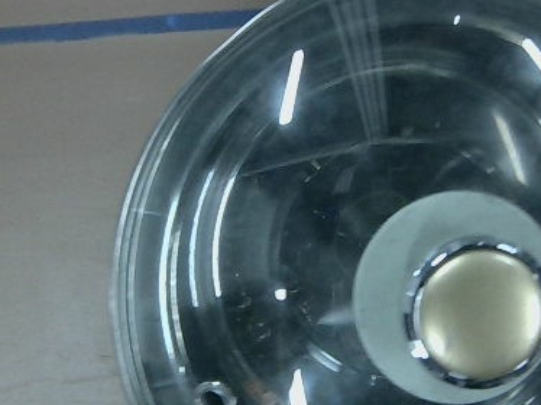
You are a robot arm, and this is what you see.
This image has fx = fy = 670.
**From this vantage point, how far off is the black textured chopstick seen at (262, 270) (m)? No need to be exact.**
No black textured chopstick in view.

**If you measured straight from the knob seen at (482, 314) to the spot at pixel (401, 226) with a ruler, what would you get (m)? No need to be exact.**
0.04 m.

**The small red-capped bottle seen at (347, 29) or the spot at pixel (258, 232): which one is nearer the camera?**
Not in frame.

